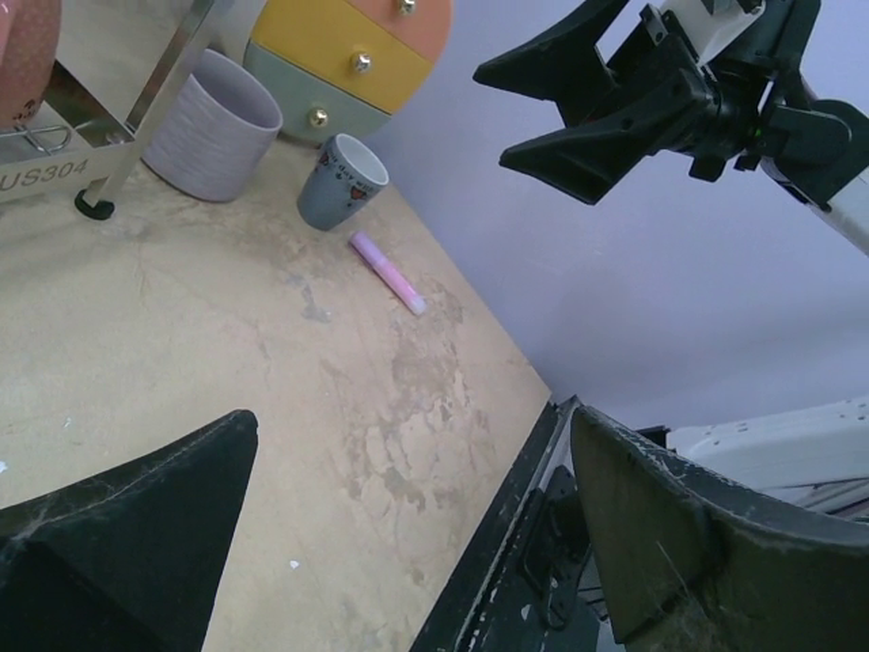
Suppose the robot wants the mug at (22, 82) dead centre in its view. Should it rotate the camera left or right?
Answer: left
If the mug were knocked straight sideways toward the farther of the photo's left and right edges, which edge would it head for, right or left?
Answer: right
